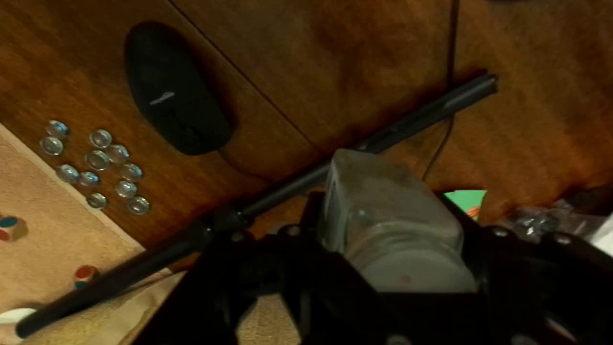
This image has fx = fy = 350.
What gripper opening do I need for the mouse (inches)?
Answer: 2.3 in
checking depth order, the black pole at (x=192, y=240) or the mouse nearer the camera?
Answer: The mouse, I think.
